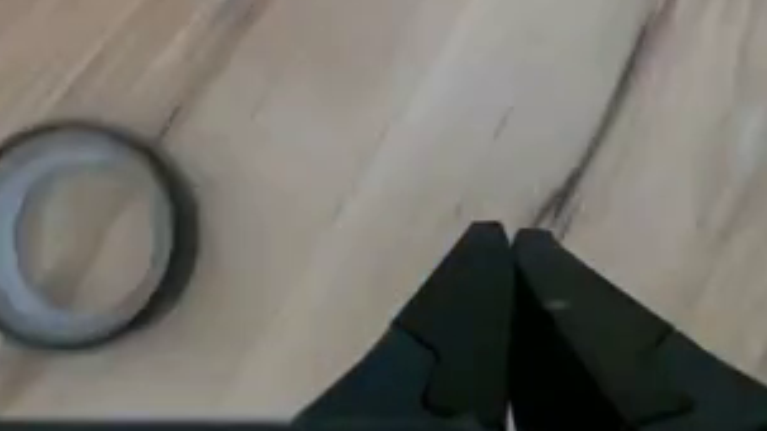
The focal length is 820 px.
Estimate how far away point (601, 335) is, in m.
0.072
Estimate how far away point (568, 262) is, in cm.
9.1
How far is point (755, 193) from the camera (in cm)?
17.0
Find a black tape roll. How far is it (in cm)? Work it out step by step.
Pixel: (59, 150)
Opposite edges: (74, 122), (74, 348)
Apparent size = 348 − 122 = 226 px
Physical size ≈ 4.5 cm
Distance = focal length × physical size / apparent size = 820 × 4.5 / 226 = 16.3 cm
